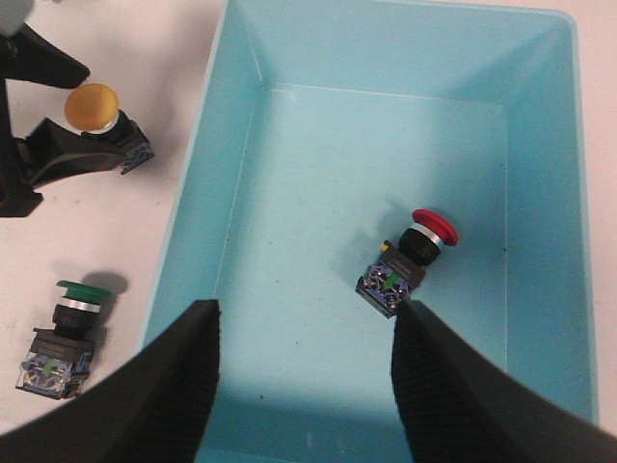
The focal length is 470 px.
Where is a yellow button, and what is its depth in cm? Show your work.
Location: (91, 106)
Edges: (65, 107), (118, 107)
Apparent span = 118 - 65 = 53 px
Real span: about 3.7 cm
Depth = focal length * real span / apparent span = 470 * 3.7 / 53 = 32.8 cm
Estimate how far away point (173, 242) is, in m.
0.281
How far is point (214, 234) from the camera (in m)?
0.350
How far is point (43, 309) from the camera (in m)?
0.368
